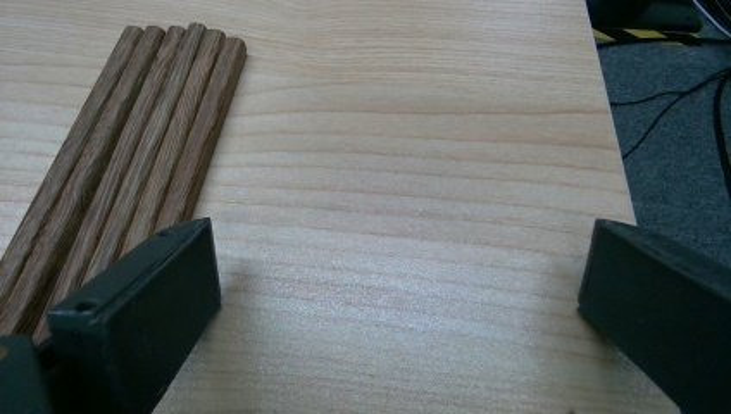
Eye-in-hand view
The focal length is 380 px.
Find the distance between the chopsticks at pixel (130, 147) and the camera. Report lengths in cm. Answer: 11.2 centimeters
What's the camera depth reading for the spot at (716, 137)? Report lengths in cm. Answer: 83.5 centimeters
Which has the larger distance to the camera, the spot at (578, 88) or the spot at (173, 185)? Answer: the spot at (578, 88)
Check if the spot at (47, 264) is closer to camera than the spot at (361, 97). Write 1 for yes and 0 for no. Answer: 1
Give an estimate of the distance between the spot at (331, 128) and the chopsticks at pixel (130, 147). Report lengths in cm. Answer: 6.1 centimeters
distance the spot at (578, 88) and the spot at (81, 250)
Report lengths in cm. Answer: 16.0 centimeters
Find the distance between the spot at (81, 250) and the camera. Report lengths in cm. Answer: 9.7 centimeters
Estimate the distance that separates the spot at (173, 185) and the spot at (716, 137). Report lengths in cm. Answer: 112.7 centimeters
